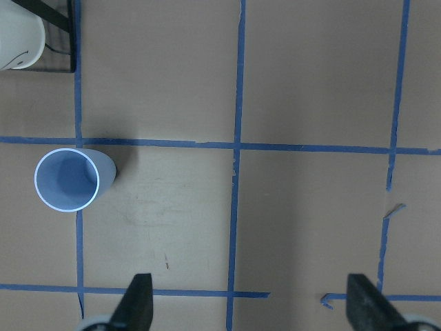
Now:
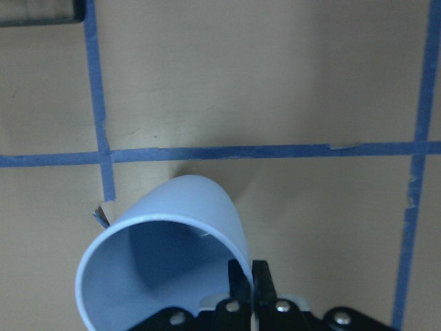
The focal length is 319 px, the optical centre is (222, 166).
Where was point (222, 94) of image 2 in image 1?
[142, 112]
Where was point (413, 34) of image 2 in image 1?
[229, 91]
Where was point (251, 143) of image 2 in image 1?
[155, 137]
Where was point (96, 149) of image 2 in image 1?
[74, 137]
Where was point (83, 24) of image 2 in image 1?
[73, 74]
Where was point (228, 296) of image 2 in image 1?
on the gripper
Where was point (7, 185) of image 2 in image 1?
[21, 154]
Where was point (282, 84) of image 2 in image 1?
[171, 109]
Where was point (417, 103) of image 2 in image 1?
[233, 122]
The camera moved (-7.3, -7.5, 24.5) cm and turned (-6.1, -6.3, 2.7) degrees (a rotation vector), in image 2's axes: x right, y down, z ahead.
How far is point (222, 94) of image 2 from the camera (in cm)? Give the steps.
In image 1: (142, 112)
Lens distortion: small
With the camera's turn undone = (142, 112) rotated by (6.1, 6.3, -2.7) degrees = (174, 81)
Disparity in x = 174 - 222 = -48 px
Pixels from centre = 174 - 222 = -48 px
Depth = (focal length × move right - pixels from centre × move ahead) / disparity = (319 × (-7.3) - (-48) × 24.5) / (-48) = (-2328.7 - (-1176)) / (-48) = -1152.7 / (-48) = 24.0 cm
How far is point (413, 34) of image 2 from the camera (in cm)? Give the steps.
In image 1: (229, 91)
Lens distortion: small
With the camera's turn undone = (229, 91) rotated by (6.1, 6.3, -2.7) degrees = (261, 52)
Disparity in x = 261 - 413 = -152 px
Pixels from centre = 261 - 222 = 39 px
Depth = (focal length × move right - pixels from centre × move ahead) / disparity = (319 × (-7.3) - 39 × 24.5) / (-152) = (-2328.7 - 955.5) / (-152) = -3284.2 / (-152) = 21.6 cm
